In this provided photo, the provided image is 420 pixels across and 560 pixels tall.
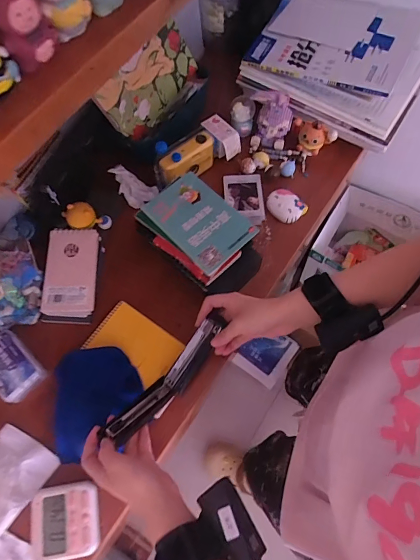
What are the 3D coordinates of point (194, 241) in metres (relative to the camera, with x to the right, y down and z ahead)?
(-0.021, -0.052, 0.509)

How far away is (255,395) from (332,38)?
3.799 feet

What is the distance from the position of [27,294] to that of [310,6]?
79.4 centimetres

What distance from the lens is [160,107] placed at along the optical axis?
653mm

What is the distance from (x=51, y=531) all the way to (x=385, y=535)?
1.316ft

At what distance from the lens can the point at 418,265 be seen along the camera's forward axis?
39.8cm

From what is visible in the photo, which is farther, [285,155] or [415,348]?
[285,155]

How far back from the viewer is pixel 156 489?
372mm

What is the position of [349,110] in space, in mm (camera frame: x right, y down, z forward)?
(240, -291, 635)

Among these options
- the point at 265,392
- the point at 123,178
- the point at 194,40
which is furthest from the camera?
the point at 265,392

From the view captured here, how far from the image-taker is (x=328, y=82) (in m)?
0.622

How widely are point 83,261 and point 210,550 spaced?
417 mm

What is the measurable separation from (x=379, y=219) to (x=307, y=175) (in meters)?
0.529

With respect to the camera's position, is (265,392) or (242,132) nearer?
(242,132)

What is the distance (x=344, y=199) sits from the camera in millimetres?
1062

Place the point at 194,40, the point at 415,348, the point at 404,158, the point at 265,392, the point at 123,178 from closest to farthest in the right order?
the point at 415,348
the point at 123,178
the point at 194,40
the point at 404,158
the point at 265,392

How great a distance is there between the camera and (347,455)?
341mm

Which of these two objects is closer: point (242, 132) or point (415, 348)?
point (415, 348)

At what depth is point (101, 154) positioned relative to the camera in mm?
621

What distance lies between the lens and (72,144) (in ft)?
1.958

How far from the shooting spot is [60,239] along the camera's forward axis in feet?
1.913

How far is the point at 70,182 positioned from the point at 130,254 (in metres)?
0.148

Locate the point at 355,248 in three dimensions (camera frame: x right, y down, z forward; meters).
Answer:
(0.461, -0.102, 1.174)
